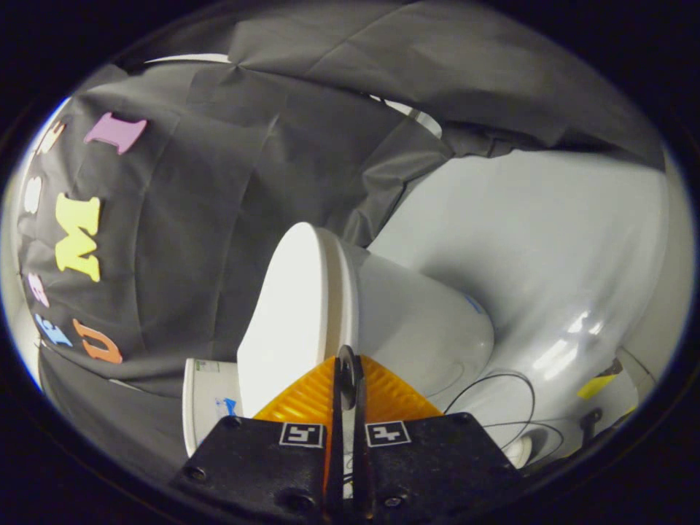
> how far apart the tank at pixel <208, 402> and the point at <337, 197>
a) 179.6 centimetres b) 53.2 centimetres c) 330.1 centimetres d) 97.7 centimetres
d
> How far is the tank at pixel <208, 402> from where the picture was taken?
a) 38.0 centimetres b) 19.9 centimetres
a
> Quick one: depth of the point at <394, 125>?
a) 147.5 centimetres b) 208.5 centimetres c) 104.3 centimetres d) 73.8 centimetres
d
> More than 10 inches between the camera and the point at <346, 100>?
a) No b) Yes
b
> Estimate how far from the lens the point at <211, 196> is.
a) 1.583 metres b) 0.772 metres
b
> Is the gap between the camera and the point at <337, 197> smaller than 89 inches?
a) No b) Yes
b
